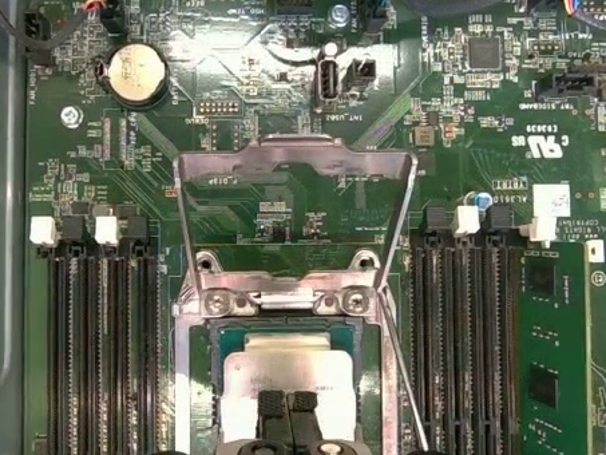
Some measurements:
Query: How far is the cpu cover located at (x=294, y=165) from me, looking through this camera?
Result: 181 mm
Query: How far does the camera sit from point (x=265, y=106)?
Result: 185 mm
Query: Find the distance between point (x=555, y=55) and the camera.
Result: 195 mm
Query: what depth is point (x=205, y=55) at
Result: 183 mm
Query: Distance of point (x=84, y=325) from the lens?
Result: 176 mm
